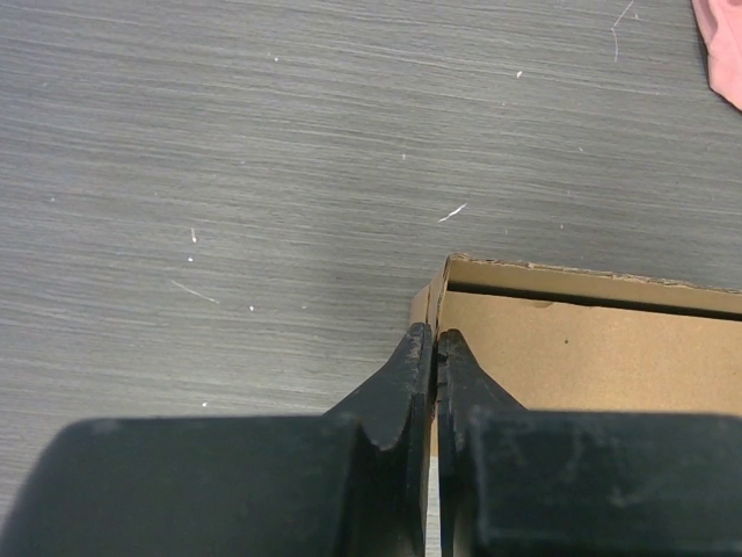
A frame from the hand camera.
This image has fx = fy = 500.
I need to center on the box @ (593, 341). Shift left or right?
Right
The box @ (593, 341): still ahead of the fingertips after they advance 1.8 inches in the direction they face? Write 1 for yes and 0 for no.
0
